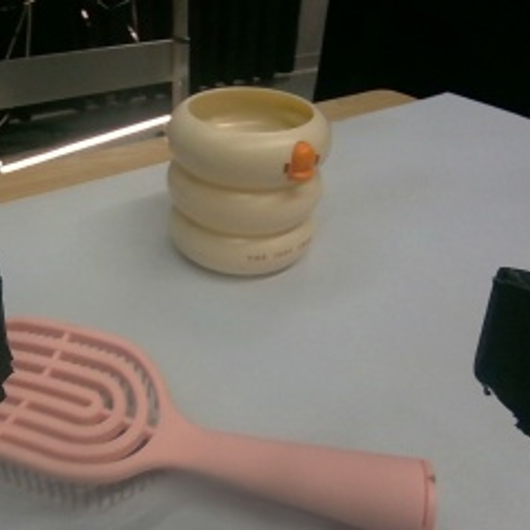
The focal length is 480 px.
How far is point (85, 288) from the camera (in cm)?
31.0
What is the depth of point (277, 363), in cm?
26.3
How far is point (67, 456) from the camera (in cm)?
18.2
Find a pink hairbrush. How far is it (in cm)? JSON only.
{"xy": [87, 425], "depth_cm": 19.9}
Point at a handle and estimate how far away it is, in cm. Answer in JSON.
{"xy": [363, 489], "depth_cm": 17.6}
